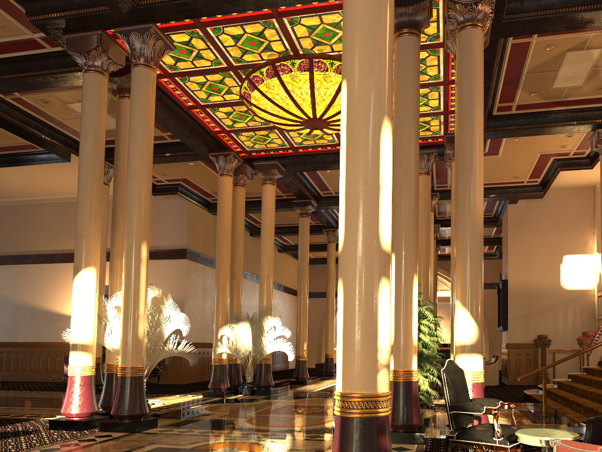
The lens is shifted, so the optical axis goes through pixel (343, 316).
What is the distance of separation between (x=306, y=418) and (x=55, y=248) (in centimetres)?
1339

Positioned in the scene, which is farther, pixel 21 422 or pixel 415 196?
pixel 21 422

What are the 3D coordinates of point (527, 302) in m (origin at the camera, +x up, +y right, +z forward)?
(0.46, 6.02, 16.53)

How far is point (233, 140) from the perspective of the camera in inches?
482

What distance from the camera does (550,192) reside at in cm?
1658

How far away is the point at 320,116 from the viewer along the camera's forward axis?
982cm

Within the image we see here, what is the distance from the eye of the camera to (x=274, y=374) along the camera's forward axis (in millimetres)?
22503

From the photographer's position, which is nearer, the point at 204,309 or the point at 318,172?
the point at 318,172

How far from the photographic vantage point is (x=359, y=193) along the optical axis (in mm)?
3247

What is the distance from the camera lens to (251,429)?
7.47 metres

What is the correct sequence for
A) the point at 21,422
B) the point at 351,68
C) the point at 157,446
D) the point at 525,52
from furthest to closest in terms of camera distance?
1. the point at 525,52
2. the point at 21,422
3. the point at 157,446
4. the point at 351,68

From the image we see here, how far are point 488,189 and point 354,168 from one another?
1384 centimetres

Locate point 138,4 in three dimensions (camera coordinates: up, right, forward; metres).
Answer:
(4.33, -2.87, 7.08)

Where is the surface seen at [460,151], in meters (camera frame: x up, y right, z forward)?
(2.13, 1.51, 6.59)

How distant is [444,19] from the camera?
7748 millimetres

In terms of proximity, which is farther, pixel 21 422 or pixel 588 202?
pixel 588 202

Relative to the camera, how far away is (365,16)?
331 cm

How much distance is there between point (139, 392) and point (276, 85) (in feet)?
19.0

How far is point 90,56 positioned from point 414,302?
6.13 m

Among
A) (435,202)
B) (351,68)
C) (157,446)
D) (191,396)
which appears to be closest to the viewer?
(351,68)

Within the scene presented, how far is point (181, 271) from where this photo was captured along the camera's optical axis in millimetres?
16431

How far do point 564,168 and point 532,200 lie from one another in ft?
10.3

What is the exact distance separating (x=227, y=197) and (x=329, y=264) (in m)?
8.31
